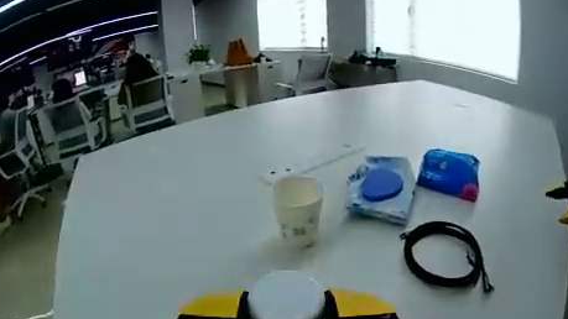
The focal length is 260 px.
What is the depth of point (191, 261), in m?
0.353
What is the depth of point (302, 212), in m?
0.331
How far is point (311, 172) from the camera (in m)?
0.575
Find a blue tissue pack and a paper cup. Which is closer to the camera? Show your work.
Blue tissue pack: pixel (449, 172), depth ~ 45.7 cm
Paper cup: pixel (298, 193), depth ~ 36.8 cm
Comparison: 36.8 < 45.7
Closer to the camera: paper cup
